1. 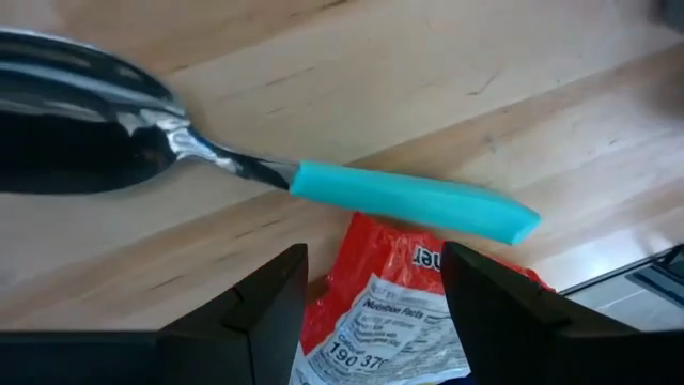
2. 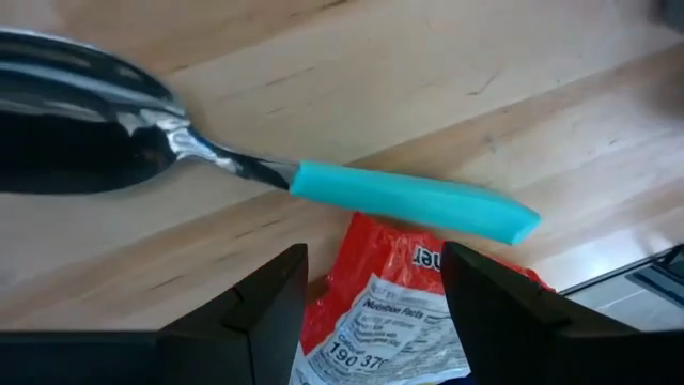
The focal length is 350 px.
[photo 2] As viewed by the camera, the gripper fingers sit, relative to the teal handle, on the left.
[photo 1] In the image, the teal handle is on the right.
